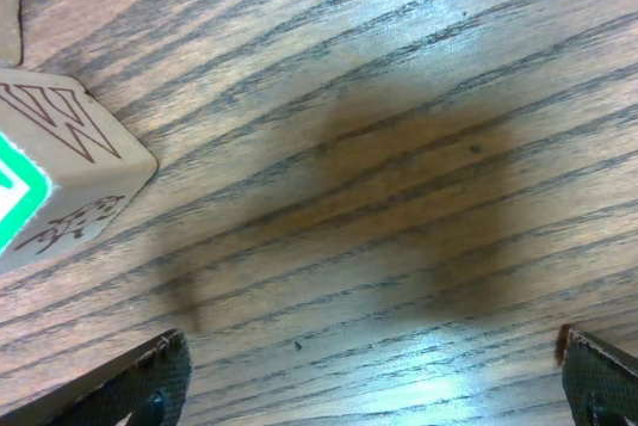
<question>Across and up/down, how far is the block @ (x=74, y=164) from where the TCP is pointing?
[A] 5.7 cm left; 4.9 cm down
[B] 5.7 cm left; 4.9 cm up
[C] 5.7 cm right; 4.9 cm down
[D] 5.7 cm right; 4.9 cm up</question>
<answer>[B] 5.7 cm left; 4.9 cm up</answer>
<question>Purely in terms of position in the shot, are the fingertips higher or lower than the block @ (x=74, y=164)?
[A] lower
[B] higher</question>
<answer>[A] lower</answer>
